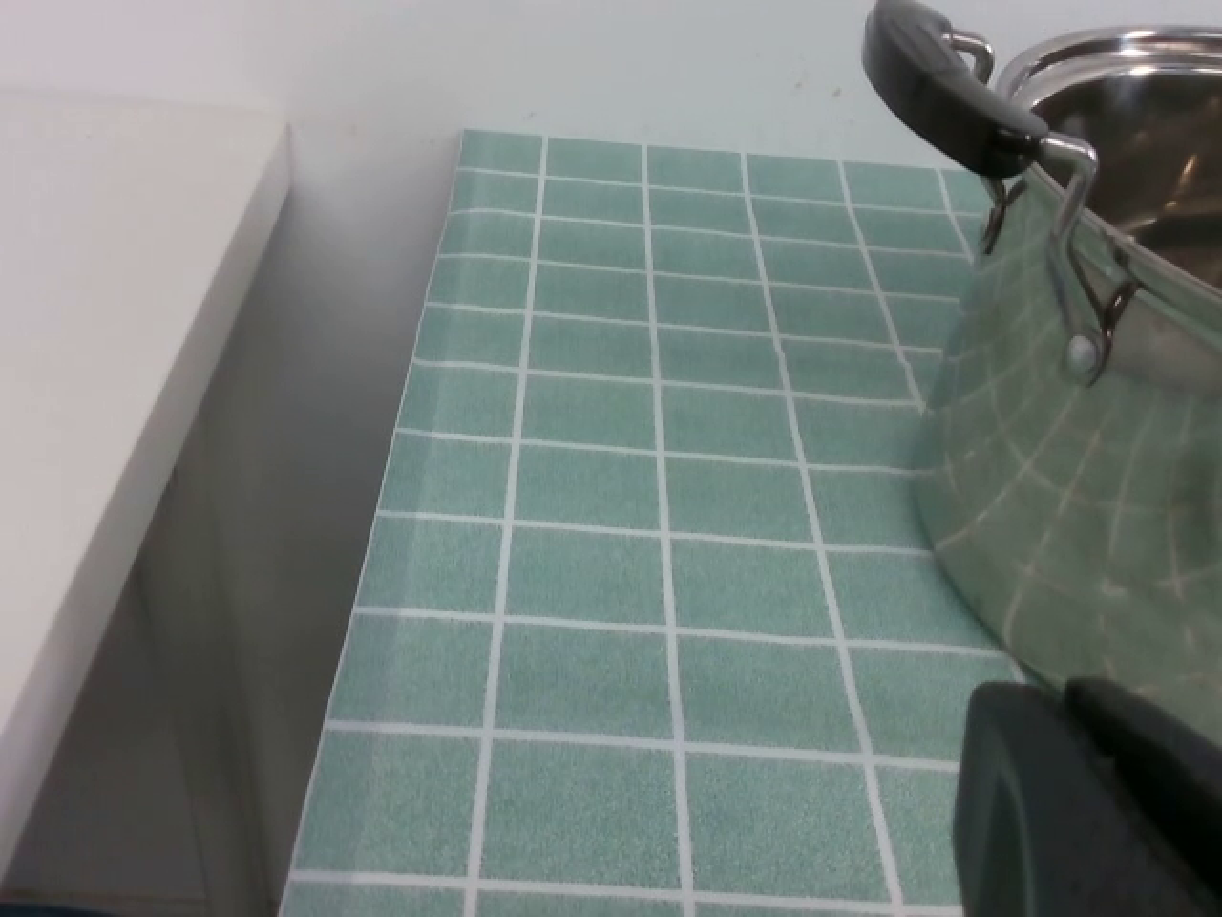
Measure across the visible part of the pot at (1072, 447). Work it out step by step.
True span: about 18.0 cm
Edges: (1042, 44), (1042, 677)
Span in pixels = 677 - 44 = 633 px
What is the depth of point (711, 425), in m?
0.40
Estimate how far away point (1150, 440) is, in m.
0.27
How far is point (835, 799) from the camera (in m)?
0.28
